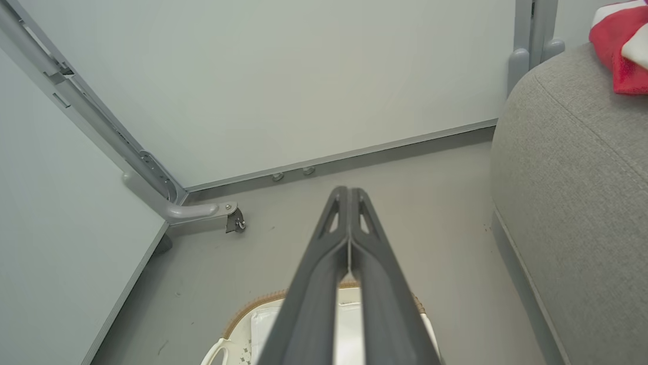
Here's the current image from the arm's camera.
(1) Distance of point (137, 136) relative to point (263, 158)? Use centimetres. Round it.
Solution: 32 centimetres
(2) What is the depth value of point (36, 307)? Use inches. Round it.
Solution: 19 inches
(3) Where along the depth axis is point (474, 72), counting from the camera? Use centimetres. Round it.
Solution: 55 centimetres
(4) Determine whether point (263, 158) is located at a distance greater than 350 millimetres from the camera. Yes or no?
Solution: yes
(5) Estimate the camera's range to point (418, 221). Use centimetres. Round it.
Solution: 57 centimetres
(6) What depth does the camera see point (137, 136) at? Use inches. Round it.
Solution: 29 inches
